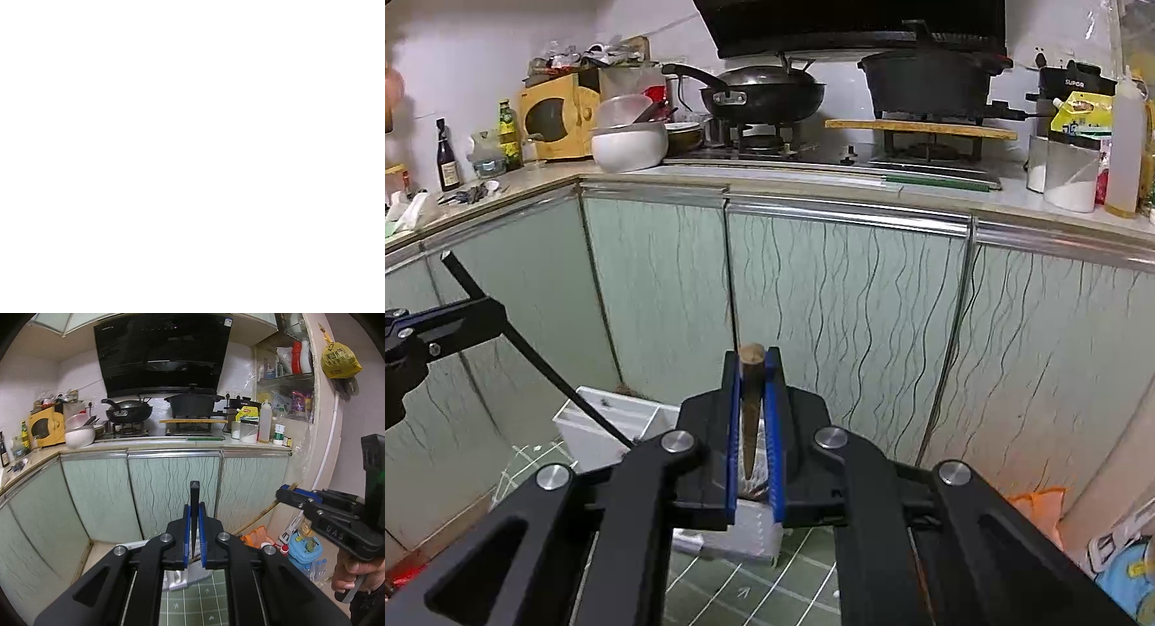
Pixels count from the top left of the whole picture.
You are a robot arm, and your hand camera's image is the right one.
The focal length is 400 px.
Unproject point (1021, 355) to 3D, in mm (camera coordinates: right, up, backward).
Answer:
(490, -94, -668)

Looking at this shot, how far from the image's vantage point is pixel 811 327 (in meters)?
0.88

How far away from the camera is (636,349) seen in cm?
122.5

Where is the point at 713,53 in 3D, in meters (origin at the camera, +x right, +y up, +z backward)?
(-0.209, 1.008, -1.306)

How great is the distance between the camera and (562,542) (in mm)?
56

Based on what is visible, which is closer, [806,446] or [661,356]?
[806,446]

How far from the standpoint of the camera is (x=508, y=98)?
1.20 m

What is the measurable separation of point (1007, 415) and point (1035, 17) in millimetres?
1167

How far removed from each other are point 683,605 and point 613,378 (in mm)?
1074

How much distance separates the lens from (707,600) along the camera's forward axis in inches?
16.29

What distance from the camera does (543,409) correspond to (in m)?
1.11

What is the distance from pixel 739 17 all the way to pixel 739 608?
1.49 metres

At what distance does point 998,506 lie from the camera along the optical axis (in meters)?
0.06

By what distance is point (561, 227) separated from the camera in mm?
1018

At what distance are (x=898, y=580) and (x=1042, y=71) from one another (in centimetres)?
116.9

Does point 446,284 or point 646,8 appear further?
point 646,8

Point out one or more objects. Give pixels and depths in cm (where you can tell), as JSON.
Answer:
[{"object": "brown wooden chopstick", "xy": [752, 373], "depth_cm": 11.8}, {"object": "green checked counter", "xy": [752, 620]}, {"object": "white utensil rack", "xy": [593, 439], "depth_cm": 40.4}]

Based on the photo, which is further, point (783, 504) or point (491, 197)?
point (491, 197)
